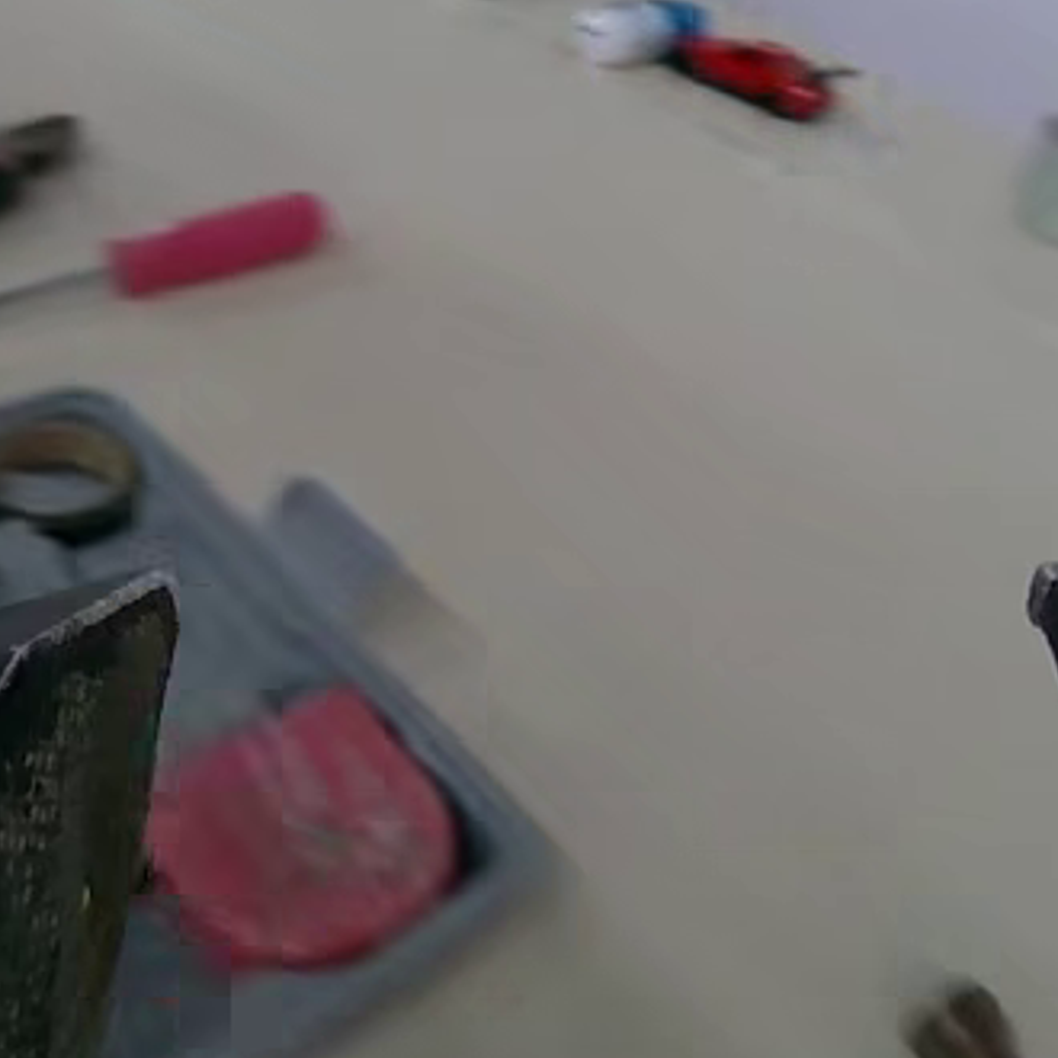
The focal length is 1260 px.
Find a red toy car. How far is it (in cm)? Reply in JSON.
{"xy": [758, 78], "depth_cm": 66.2}
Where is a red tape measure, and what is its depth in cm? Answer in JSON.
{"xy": [286, 857], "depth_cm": 24.0}
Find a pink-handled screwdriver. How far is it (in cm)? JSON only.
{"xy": [117, 254], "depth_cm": 41.6}
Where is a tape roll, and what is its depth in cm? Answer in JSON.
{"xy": [59, 469], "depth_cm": 33.1}
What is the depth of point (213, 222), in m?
0.432
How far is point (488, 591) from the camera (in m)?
0.325
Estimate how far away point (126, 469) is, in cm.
33.0
